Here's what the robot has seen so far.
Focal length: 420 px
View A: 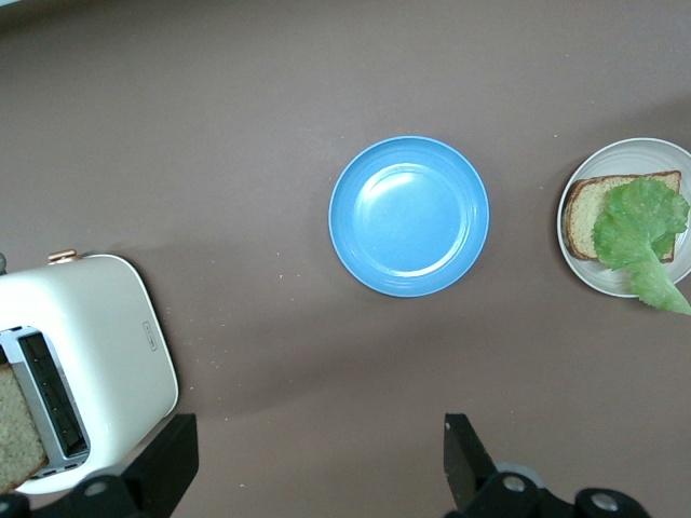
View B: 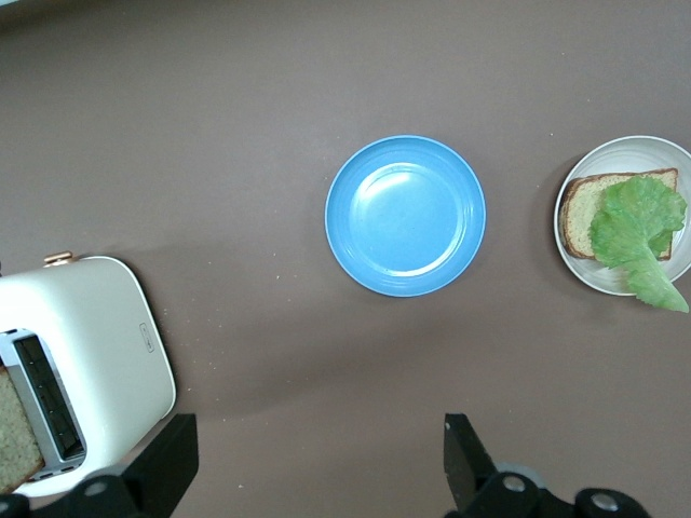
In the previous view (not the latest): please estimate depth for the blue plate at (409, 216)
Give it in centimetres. 53.2
